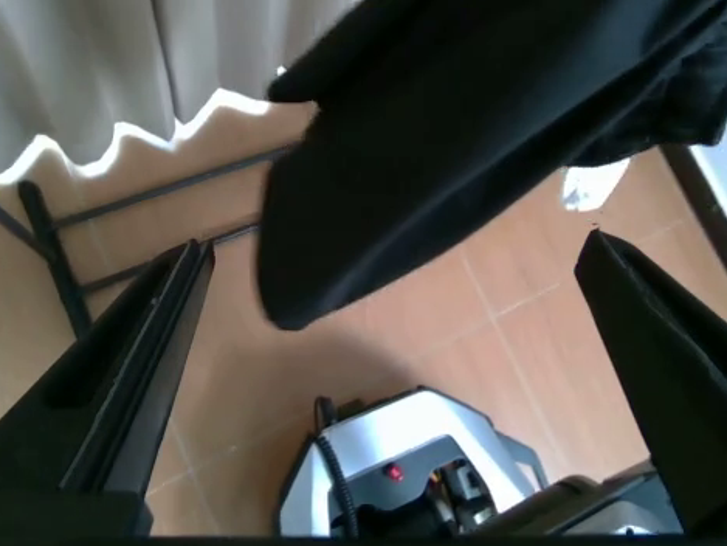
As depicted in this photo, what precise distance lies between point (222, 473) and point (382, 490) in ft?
1.261

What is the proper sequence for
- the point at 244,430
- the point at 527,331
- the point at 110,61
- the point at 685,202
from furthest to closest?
the point at 685,202 → the point at 527,331 → the point at 244,430 → the point at 110,61

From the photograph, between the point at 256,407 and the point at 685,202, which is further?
the point at 685,202

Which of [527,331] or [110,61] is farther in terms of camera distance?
[527,331]

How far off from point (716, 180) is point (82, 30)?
171.8 centimetres

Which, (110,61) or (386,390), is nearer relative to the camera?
(110,61)

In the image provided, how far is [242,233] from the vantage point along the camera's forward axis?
49.03 inches

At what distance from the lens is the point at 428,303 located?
1.334 m

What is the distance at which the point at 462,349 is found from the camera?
4.367ft

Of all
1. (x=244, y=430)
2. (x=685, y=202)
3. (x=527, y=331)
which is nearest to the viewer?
(x=244, y=430)

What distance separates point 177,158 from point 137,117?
0.438 feet

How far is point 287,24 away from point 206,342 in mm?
762

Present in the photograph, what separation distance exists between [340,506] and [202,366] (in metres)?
0.460

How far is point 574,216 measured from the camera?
1.514 m

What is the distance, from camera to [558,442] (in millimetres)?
1344

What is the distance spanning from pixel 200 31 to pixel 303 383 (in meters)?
0.795

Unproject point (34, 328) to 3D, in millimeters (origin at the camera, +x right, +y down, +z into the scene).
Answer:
(-715, 120, 1087)

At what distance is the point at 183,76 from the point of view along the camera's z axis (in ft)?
3.521

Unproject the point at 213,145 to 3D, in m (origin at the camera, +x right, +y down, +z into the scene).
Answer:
(-0.382, -0.325, 1.282)

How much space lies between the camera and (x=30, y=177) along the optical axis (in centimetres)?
115.1

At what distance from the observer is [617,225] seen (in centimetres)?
155.3

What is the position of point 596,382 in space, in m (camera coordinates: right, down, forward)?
(0.644, 0.303, 1.414)

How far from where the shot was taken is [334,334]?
4.111 feet
